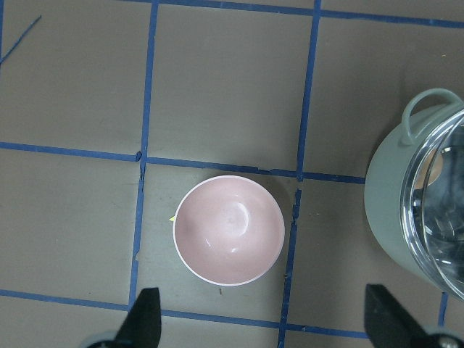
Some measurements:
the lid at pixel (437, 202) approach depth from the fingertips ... 0.300 meters
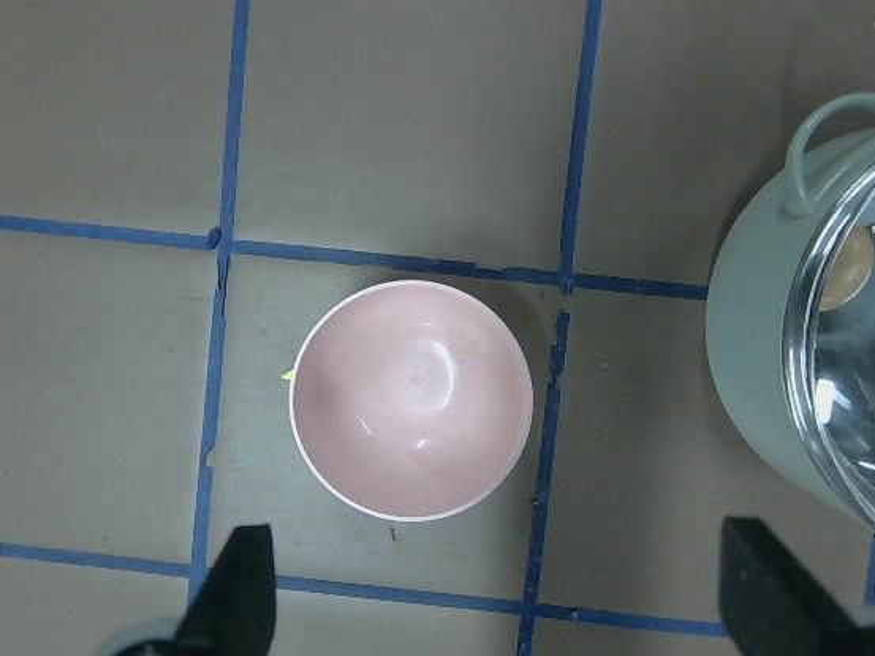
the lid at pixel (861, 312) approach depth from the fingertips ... 0.307 meters
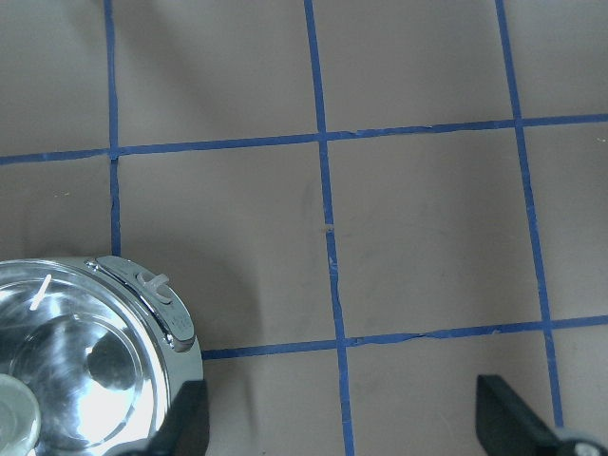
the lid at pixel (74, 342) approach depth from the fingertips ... 0.275 meters
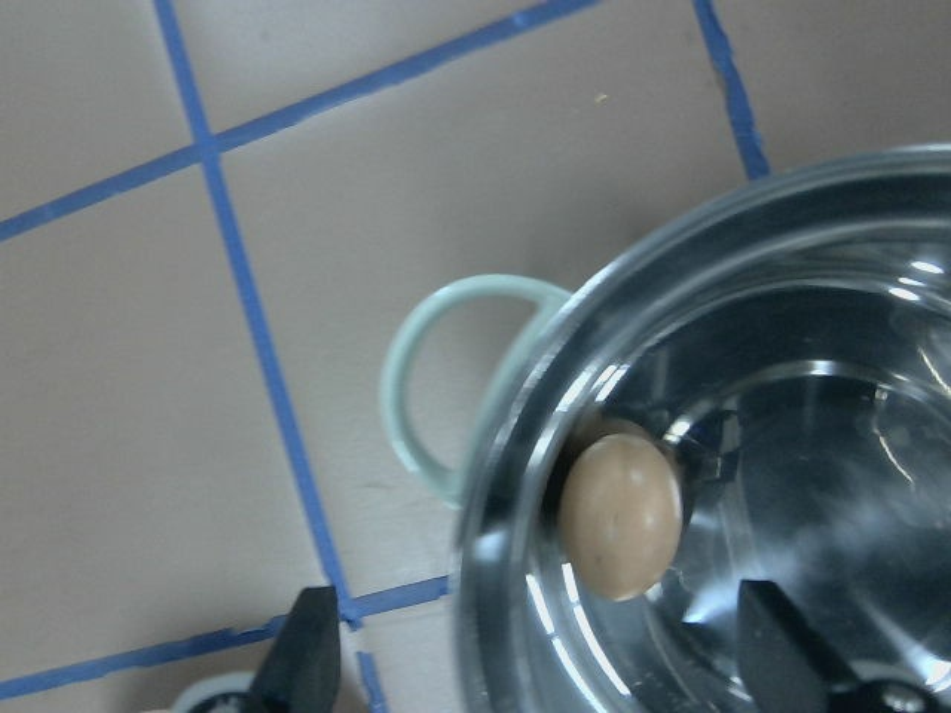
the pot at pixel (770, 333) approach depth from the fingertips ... 0.090 meters
